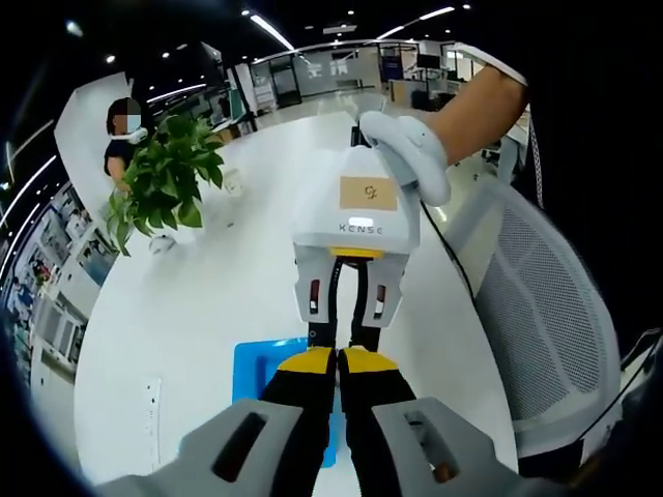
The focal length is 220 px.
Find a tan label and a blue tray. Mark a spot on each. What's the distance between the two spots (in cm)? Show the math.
Tan label: pixel (359, 192), depth ~ 9.3 cm
Blue tray: pixel (259, 359), depth ~ 28.2 cm
Difference across the image ~ 22.6 cm
Depth difference = 28.2 - 9.3 = 18.9 cm
Distance = sqrt(difference across the image**2 + depth difference**2) = sqrt(22.6**2 + 18.9**2) = 29.5 cm
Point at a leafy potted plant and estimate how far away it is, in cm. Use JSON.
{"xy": [160, 199], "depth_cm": 37.4}
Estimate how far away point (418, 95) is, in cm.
369.6
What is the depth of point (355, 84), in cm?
440.8
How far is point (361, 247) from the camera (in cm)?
9.7
